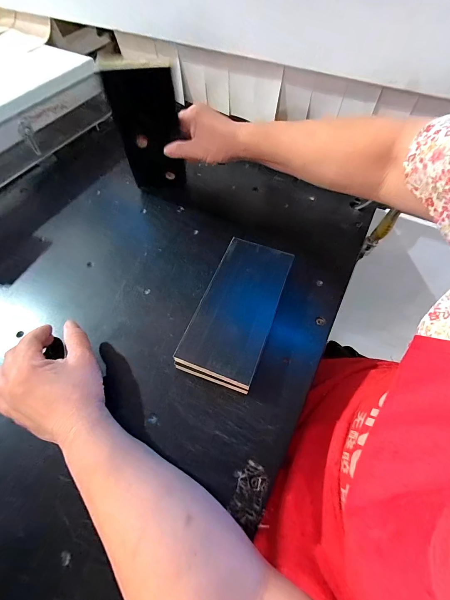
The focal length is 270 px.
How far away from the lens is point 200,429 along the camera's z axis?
290 millimetres

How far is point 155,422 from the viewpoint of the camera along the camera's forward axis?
0.292 m

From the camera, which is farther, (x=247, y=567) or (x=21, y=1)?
(x=21, y=1)

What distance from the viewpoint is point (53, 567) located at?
0.779 ft

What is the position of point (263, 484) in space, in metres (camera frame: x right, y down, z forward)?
(0.038, 0.183, 0.265)

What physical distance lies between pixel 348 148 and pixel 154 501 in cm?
39.4

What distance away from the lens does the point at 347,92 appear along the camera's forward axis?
40.3 cm

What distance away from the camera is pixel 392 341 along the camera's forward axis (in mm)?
747

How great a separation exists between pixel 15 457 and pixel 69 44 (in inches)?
31.27

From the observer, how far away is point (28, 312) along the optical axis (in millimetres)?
369

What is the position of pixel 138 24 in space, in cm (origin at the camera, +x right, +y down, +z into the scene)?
(-13.9, -44.2, 43.1)

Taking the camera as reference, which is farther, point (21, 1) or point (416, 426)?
point (21, 1)

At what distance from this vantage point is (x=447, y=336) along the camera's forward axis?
21.4 centimetres

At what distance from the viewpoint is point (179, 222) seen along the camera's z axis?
45.4 centimetres

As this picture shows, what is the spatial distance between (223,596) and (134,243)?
40.8cm

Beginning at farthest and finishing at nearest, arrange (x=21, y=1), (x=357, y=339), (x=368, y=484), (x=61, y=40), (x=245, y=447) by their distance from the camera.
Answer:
(x=357, y=339) → (x=61, y=40) → (x=21, y=1) → (x=245, y=447) → (x=368, y=484)

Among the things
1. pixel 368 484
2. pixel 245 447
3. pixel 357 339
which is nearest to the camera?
pixel 368 484

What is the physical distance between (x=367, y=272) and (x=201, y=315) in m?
0.432

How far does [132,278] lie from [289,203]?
0.993ft

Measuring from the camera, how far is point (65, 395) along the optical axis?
0.828 feet

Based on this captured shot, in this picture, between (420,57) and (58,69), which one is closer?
(420,57)

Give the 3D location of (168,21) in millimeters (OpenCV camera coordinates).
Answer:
(-85, -421, 405)

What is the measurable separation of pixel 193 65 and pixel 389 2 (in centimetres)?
32.7
